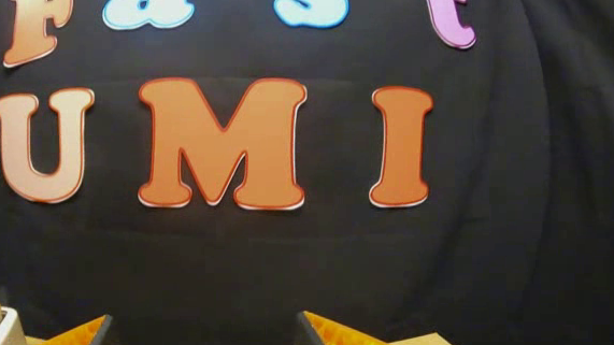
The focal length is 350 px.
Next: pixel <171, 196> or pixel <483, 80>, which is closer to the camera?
pixel <171, 196>

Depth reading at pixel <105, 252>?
about 27.4 inches

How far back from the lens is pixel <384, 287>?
about 32.3 inches

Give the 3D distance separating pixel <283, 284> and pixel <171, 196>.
about 13.4 inches

